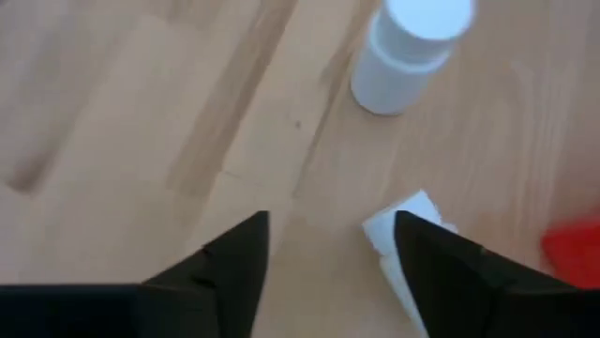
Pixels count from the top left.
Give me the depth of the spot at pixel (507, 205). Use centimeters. 17.4 centimeters
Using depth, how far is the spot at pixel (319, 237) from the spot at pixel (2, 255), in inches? 6.9 inches
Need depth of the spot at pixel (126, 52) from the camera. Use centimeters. 19.3 centimeters
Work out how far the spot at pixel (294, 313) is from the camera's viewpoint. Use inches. 6.3 inches
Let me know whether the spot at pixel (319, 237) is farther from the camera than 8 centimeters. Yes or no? Yes
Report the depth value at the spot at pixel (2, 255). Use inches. 6.5 inches
